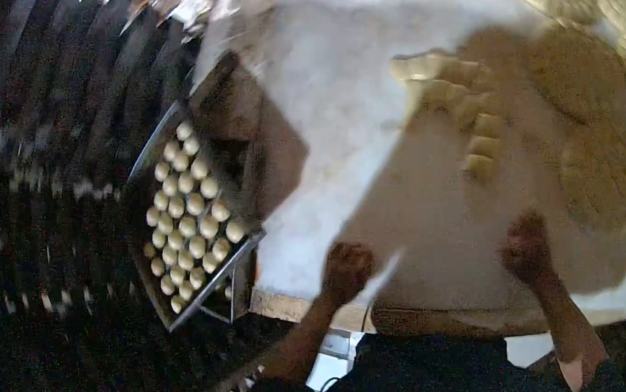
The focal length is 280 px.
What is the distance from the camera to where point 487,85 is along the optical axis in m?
0.428

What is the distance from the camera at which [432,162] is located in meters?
0.490

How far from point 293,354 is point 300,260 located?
0.198 metres

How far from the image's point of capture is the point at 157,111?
692mm

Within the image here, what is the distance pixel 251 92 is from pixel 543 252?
2.416 ft

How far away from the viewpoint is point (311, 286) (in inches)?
22.45

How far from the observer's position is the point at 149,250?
2.218ft

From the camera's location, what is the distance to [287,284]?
585 millimetres

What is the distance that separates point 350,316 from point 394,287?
112 mm

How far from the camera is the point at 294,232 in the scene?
1.955 ft

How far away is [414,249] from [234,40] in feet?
2.444

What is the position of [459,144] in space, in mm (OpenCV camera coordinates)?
(271, -96, 467)

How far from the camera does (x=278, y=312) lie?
2.045 ft

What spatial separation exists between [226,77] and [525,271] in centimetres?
85.5

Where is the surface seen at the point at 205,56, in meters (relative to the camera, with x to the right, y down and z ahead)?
(-0.357, -0.425, 0.764)

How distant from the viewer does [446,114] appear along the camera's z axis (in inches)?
18.69

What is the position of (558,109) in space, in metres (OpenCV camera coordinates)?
(0.460, -0.166, 0.363)

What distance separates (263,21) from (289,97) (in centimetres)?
29.4
